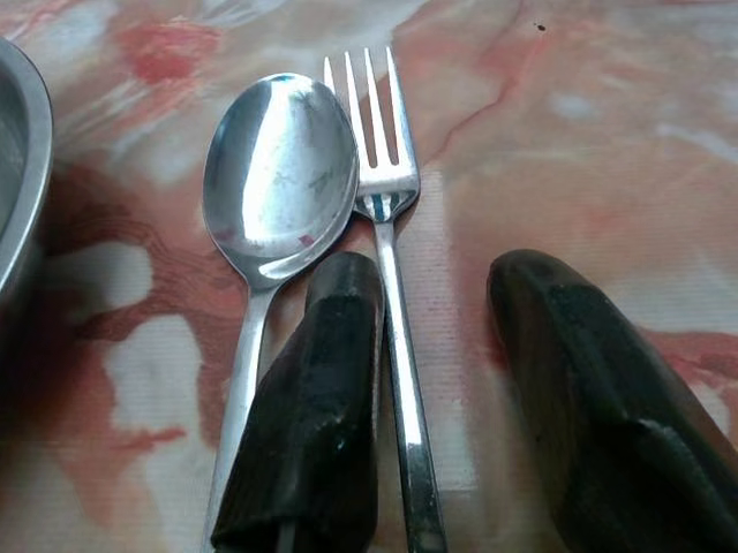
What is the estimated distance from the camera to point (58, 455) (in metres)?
0.092

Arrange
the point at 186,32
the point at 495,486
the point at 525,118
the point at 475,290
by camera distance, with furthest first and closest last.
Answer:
the point at 186,32 > the point at 525,118 > the point at 475,290 > the point at 495,486

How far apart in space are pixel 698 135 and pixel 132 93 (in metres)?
0.171

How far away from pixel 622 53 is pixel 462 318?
4.08 inches

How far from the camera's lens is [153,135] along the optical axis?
142 mm

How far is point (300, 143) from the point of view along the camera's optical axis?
0.108 meters

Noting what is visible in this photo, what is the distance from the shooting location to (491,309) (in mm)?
99

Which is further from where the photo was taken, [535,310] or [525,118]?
[525,118]

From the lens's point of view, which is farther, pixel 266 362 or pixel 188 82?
pixel 188 82

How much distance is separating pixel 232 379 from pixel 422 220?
0.187 feet

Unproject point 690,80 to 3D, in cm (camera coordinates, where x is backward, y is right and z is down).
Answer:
(-13.1, 9.1, -5.5)

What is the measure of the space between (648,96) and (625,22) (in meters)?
0.036

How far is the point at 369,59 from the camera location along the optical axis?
0.151m

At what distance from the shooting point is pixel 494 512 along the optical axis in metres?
0.079

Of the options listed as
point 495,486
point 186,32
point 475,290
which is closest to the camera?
point 495,486

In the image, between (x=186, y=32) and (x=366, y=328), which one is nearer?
(x=366, y=328)

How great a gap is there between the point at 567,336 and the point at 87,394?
9.6cm

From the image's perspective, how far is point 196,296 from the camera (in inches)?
4.26

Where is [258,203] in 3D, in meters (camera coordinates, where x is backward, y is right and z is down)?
(-0.104, -0.025, -0.015)

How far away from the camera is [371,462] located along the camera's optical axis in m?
0.071

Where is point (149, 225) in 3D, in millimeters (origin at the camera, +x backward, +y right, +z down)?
(-121, -58, -12)

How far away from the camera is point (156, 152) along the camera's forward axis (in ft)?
0.450

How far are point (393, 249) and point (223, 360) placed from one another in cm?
4.5
